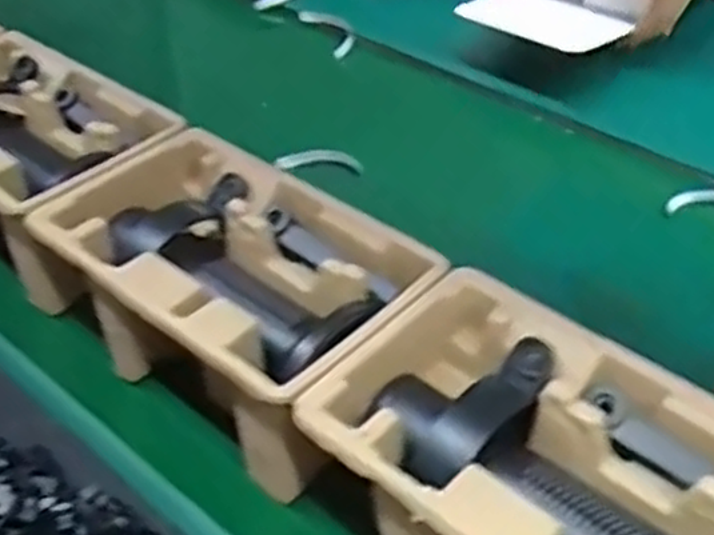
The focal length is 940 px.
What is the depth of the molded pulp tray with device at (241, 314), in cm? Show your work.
Edges: (25, 218), (448, 266)
Actual span ≈ 26.9 cm
Span in the image = √((448 - 25)² + (266 - 218)²) = 426 px
Distance from the camera = focal length × actual span / span in the image = 940 × 26.9 / 426 = 59.4 cm
